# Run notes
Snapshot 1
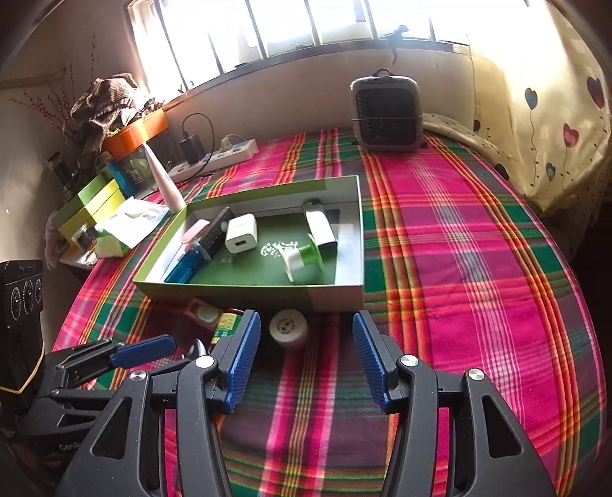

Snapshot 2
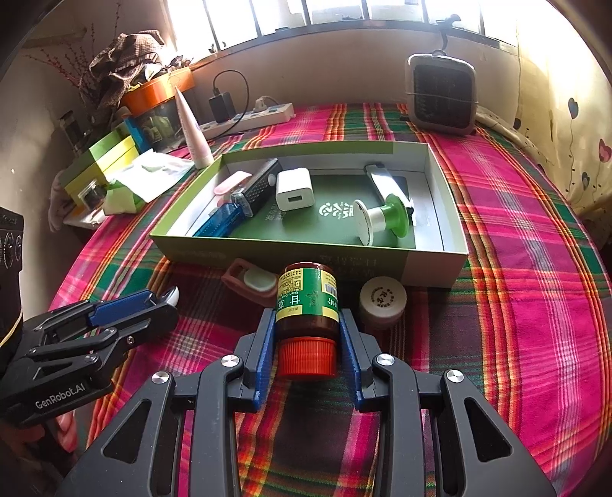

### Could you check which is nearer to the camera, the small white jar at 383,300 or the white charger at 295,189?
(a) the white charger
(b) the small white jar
b

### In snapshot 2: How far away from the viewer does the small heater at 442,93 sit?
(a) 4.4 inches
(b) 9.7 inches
b

